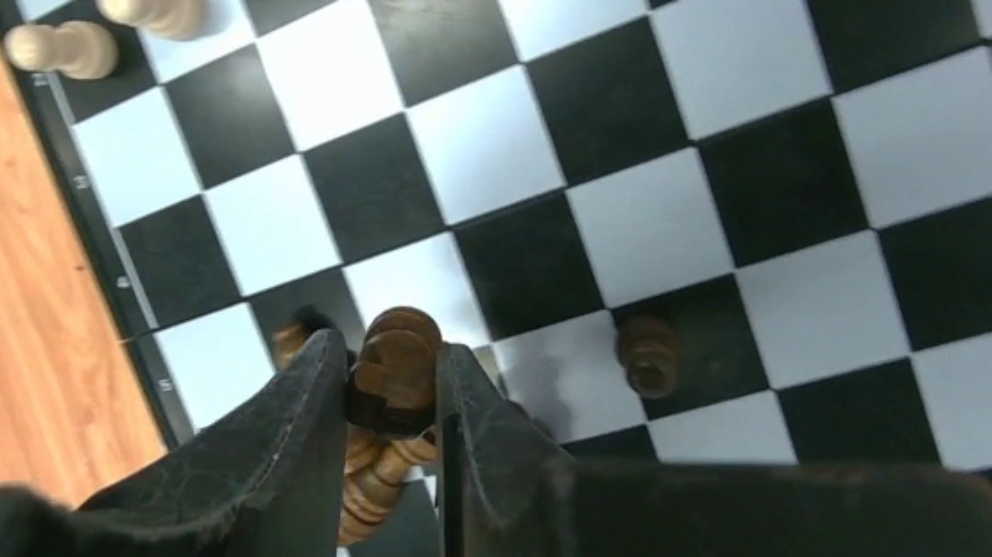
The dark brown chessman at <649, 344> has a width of 14 millimetres.
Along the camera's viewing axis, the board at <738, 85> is 178 millimetres out.
